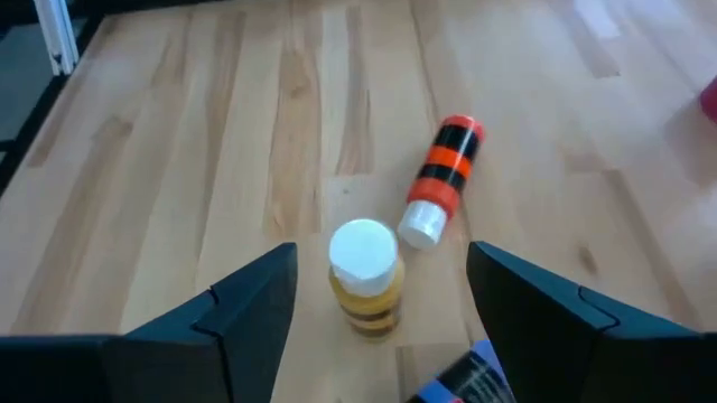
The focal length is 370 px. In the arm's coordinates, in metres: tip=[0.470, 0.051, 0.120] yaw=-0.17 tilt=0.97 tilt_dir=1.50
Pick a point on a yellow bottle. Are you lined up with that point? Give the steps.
Yellow bottle: at (366, 264)
Where the gripper would land if lowered vertically: (406, 351)
Gap right in the picture ~ -0.010 m
Gap up in the picture ~ 0.012 m
Picture right, in the arm's axes = (cos(yaw), sin(yaw)) = (cos(-0.17), sin(-0.17)) = (0.986, -0.169)
Picture up, in the arm's axes = (-sin(yaw), cos(yaw)) = (0.169, 0.986)
Move = gap right * picture right + gap up * picture up = -0.010 * (0.986, -0.169) + 0.012 * (0.169, 0.986) = (-0.008, 0.014) m
New position = tip + move = (0.470, 0.051) + (-0.008, 0.014) = (0.462, 0.065) m
Length of the move = sqrt((-0.008)**2 + 0.014**2) = 0.016 m
Lined up (within 0.02 m)? 0.016 < 0.02, so yes
